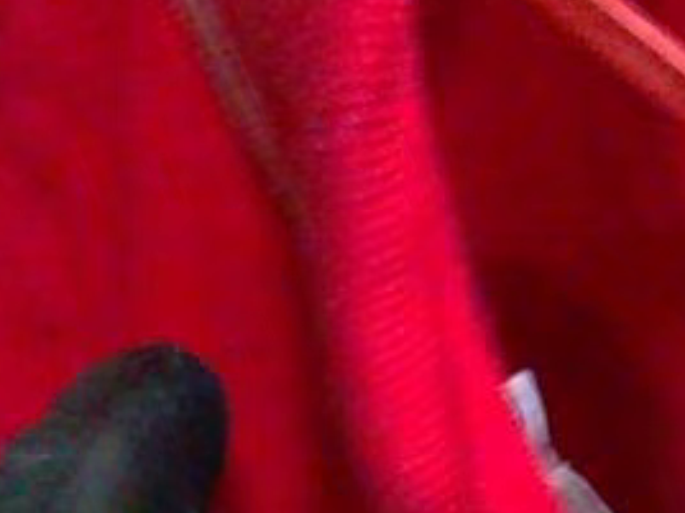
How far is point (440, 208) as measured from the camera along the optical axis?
0.283 feet

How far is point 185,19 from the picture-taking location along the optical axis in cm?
10.9

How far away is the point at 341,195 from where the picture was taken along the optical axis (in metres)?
0.082

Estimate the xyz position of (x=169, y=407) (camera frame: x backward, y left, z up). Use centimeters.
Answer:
(-8.7, 1.5, -1.3)

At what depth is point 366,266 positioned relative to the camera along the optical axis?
0.082m

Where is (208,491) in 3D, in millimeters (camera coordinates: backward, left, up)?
(-94, 12, -22)

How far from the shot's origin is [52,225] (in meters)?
0.139

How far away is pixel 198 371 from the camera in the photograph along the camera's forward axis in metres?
0.095

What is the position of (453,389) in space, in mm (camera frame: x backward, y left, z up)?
(-85, -9, -11)

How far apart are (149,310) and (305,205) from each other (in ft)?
0.166

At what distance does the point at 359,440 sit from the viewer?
0.083 m

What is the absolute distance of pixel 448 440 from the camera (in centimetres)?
8.4

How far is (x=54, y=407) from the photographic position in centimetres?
8.6
